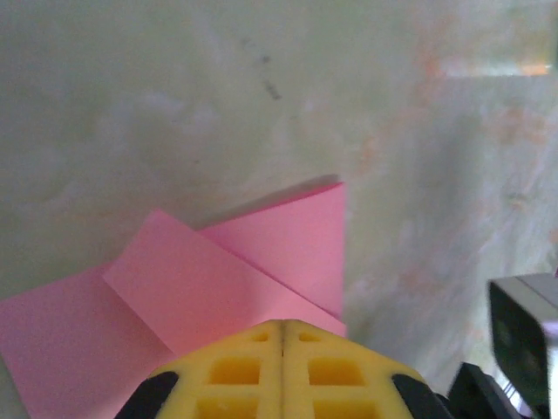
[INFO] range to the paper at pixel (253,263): 10.3 cm
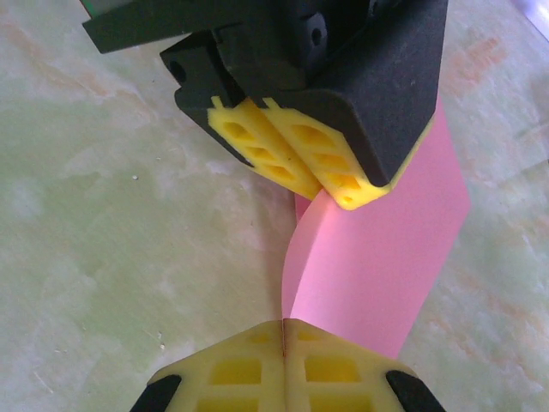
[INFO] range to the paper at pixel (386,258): 16.4 cm
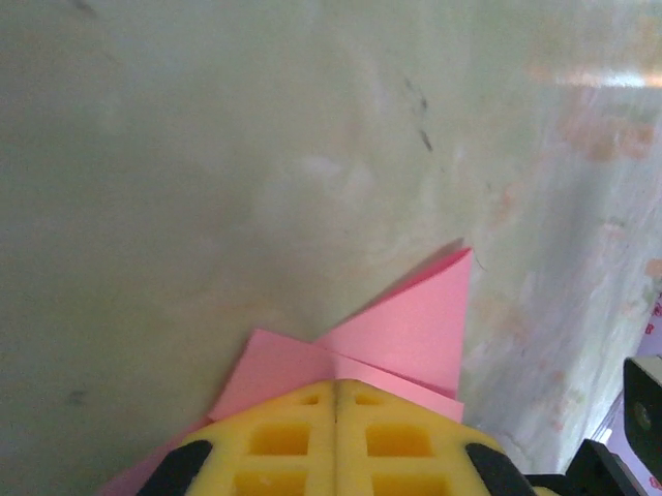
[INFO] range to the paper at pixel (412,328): 10.7 cm
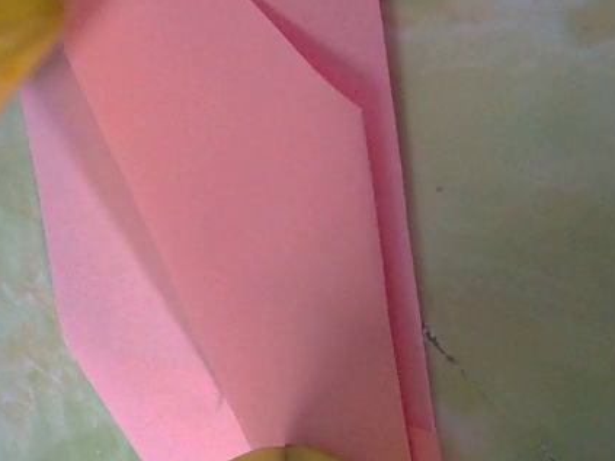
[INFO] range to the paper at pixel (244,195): 8.6 cm
